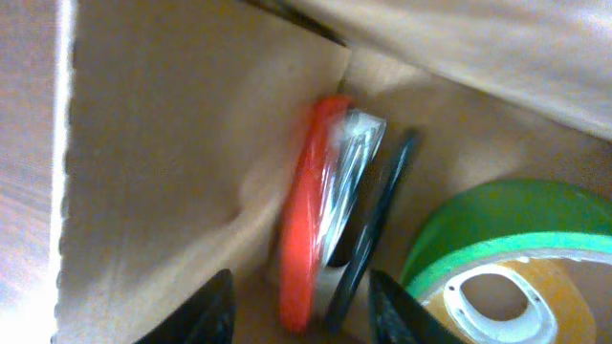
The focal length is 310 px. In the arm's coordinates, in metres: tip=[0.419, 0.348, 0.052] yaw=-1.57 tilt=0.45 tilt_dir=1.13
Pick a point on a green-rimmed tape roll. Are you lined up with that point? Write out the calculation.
Green-rimmed tape roll: pixel (538, 218)
Spot straight below the gripper: (351, 221)
Gap right in the picture ≈ 0.059 m
Gap up in the picture ≈ 0.025 m
Picture right, in the arm's axes = (cos(yaw), sin(yaw)) = (cos(-1.57), sin(-1.57)) = (0.001, -1.000)
Picture up, in the arm's axes = (-sin(yaw), cos(yaw)) = (1.000, 0.001)
Move = gap right × picture right + gap up × picture up = 0.059 × (0.001, -1.000) + 0.025 × (1.000, 0.001) = (0.025, -0.059) m
Goal = tip + move = (0.419, 0.348) + (0.025, -0.059) = (0.444, 0.289) m
Distance to move = √(0.025² + (-0.059)²) = 0.064 m
Lined up (within 0.02 m)? 0.064 ≥ 0.02, so no
